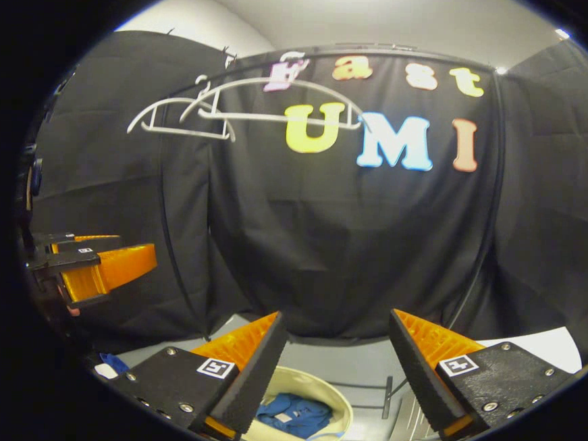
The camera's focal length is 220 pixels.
depth reading for pixel (377, 277): 95.6 cm
pixel (494, 229) depth estimate: 68.2 cm
pixel (473, 238) vs pixel (516, 278) closest: pixel (516, 278)
pixel (487, 117) range from camera: 66.4 cm
lens-to-pixel (192, 290) distance: 104.9 cm
